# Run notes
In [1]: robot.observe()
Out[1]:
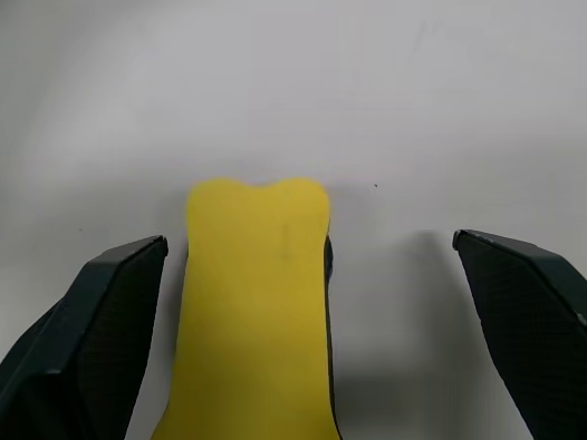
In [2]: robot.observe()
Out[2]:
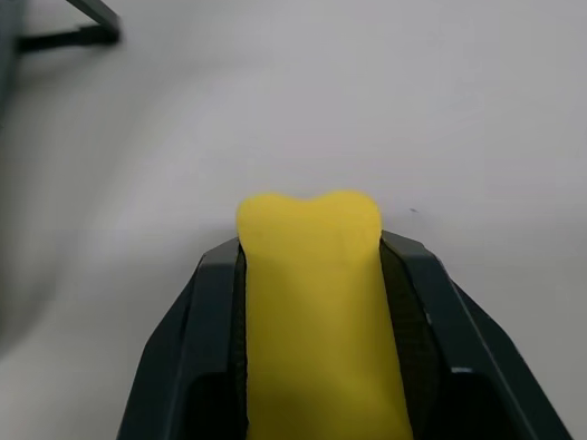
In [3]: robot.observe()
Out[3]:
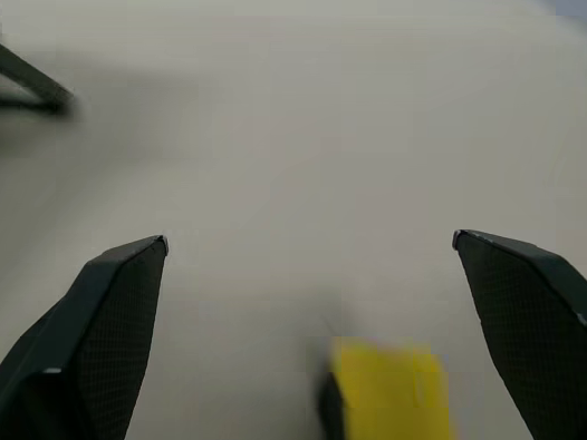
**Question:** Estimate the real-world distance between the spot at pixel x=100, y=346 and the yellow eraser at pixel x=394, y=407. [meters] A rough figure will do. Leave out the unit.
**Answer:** 0.08

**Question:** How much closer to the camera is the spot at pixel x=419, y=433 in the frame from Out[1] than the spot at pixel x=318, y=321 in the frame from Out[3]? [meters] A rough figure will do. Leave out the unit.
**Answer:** 0.06

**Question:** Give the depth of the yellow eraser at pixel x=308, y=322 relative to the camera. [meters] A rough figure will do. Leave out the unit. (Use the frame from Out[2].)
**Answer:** 0.08

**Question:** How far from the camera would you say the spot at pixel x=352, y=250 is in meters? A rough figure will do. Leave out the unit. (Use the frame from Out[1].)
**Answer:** 0.11

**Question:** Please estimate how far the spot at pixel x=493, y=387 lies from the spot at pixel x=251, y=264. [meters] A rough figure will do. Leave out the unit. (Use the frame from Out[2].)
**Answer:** 0.05

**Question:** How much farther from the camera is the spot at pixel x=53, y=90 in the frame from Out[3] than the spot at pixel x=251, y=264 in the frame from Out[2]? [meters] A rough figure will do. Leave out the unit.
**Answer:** 0.09

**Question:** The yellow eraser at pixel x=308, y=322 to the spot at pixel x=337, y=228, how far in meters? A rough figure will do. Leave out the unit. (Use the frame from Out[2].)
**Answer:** 0.02

